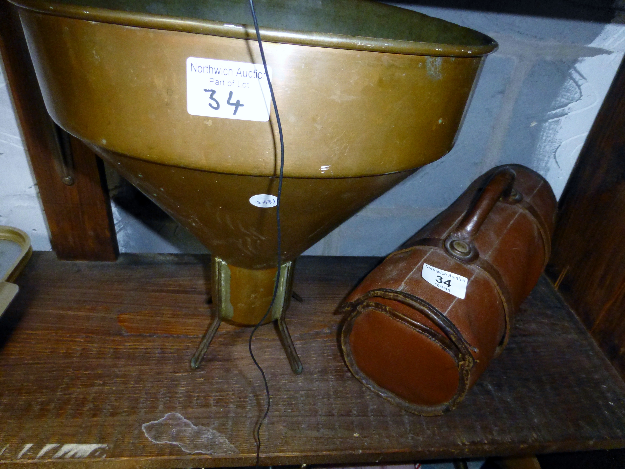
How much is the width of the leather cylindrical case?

18.3 centimeters

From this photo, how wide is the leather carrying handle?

2.5 centimeters

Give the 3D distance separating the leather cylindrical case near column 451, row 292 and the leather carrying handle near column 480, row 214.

14.3 centimeters

